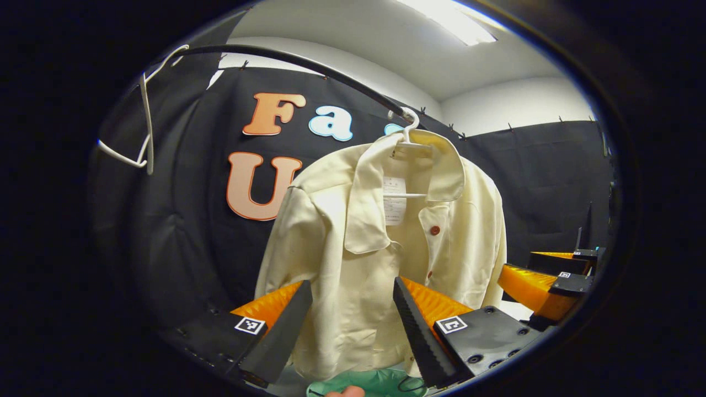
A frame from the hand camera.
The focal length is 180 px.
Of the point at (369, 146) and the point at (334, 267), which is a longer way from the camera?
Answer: The point at (369, 146)
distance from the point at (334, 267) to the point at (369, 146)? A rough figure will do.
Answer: 22 cm
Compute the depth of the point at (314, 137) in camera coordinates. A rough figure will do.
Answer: 80 cm
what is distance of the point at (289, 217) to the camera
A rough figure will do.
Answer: 22 cm
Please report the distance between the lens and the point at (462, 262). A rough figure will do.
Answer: 24 cm
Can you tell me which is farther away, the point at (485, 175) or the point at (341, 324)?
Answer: The point at (485, 175)
